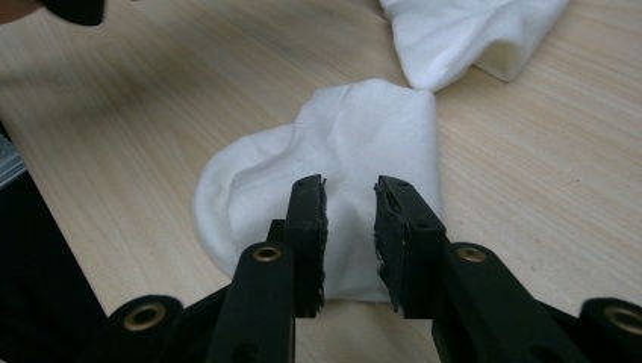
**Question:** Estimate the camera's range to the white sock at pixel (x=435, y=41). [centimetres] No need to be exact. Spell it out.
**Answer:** fifteen centimetres

